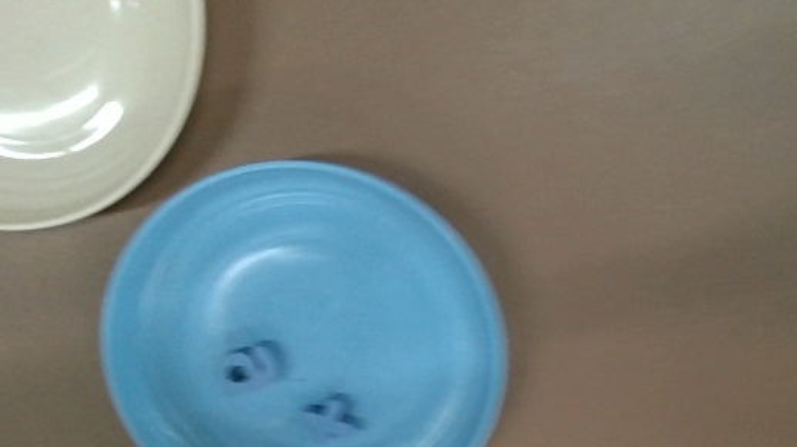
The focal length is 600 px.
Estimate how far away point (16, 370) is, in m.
0.323
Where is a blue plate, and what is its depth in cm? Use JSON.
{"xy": [426, 250], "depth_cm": 29.5}
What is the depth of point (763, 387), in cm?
33.6
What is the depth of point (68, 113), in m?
0.280
